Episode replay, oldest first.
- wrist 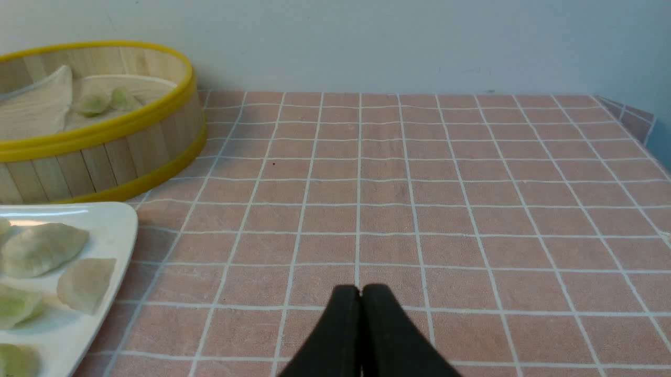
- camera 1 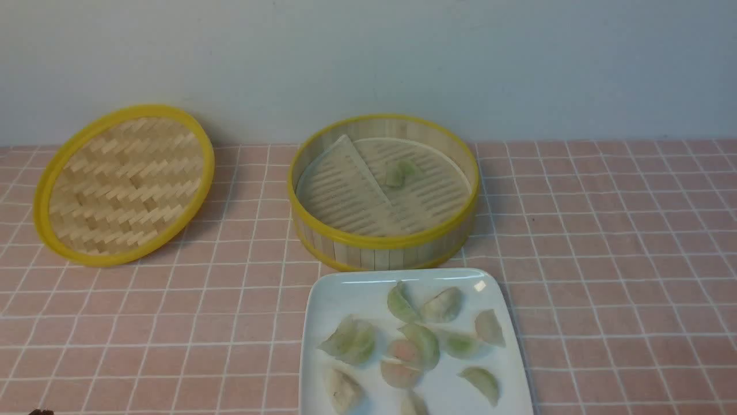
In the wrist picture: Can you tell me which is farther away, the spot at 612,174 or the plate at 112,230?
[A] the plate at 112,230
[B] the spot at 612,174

B

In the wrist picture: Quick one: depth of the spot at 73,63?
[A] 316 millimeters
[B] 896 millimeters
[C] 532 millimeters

C

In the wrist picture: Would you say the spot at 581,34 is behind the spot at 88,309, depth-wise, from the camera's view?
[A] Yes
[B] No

A

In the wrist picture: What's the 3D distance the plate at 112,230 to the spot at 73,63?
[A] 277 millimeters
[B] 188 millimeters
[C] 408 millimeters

A

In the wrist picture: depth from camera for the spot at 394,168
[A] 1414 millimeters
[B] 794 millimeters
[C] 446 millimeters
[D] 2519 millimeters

C

